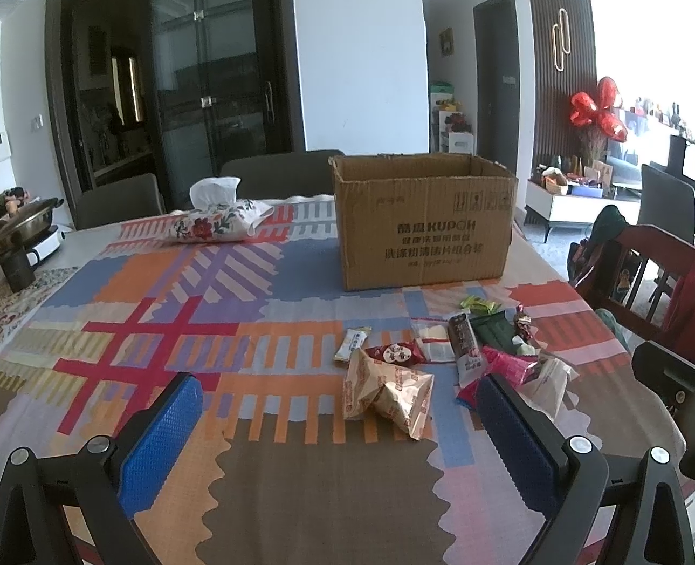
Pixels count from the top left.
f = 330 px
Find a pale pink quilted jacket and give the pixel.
Not in frame.
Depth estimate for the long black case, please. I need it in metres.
Not in frame.
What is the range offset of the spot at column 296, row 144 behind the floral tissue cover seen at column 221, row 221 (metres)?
Approx. 0.872 meters.
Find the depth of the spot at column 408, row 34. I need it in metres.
Approx. 1.189 meters.
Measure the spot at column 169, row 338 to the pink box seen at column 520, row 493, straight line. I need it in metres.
No pink box in view.
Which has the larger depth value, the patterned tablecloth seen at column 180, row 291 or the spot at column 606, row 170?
The spot at column 606, row 170.
